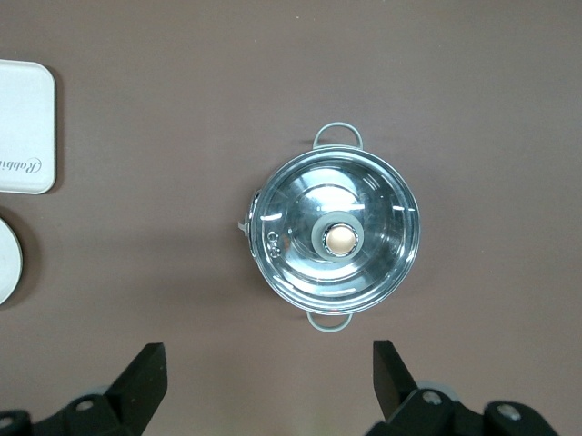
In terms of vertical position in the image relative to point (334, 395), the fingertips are further up.
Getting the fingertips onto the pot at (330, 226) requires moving 6.1 cm right, 1.7 cm up and 29.4 cm forward.
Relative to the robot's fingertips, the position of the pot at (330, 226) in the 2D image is higher.
